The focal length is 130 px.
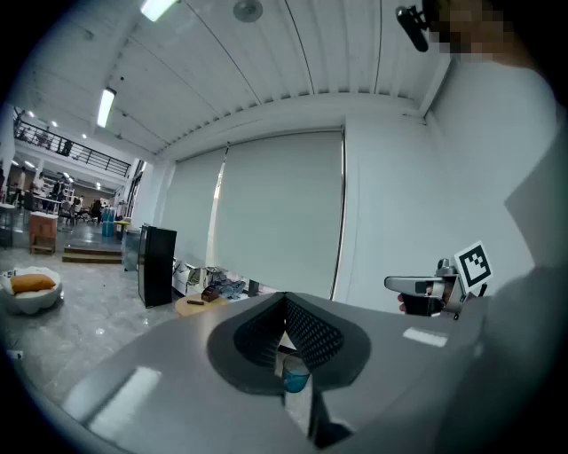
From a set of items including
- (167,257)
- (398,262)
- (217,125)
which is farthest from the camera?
(217,125)

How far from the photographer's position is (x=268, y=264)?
1.443m

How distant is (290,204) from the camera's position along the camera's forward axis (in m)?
1.452

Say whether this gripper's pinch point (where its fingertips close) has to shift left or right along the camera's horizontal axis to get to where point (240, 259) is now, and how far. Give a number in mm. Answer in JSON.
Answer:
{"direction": "left", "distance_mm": 538}

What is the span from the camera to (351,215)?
3.497 ft

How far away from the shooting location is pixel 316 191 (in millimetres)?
1369

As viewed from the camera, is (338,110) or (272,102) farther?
(272,102)

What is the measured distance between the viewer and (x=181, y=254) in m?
2.020

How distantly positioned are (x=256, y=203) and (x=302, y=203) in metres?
0.564

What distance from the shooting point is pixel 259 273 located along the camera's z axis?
1468 mm

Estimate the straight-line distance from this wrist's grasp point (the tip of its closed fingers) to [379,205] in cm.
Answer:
121.8

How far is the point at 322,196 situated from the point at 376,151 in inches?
28.09

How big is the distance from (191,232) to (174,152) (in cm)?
196.8

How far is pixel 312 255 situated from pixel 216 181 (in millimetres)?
1807

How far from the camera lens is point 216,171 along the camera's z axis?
1964mm

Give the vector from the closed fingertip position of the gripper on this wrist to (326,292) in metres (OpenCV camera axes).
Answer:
(0.403, 0.600, 1.082)

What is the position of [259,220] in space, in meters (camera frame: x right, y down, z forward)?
(-0.287, -0.059, 1.561)

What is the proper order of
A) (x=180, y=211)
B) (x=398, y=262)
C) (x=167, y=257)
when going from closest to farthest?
(x=398, y=262)
(x=167, y=257)
(x=180, y=211)

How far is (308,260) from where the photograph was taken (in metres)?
1.300

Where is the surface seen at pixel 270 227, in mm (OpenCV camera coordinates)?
(-154, 24, 1500)

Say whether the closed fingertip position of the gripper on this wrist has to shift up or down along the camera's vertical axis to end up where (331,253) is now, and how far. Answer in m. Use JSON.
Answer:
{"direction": "down", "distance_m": 0.215}

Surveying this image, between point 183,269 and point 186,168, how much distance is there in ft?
6.667

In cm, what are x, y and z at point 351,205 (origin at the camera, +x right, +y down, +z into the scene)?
(57.7, -17.3, 107.4)

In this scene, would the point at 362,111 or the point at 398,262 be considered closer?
the point at 398,262

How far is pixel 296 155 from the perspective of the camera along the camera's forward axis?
151.1 cm

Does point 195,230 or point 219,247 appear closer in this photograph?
point 219,247

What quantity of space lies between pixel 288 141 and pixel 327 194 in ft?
2.980
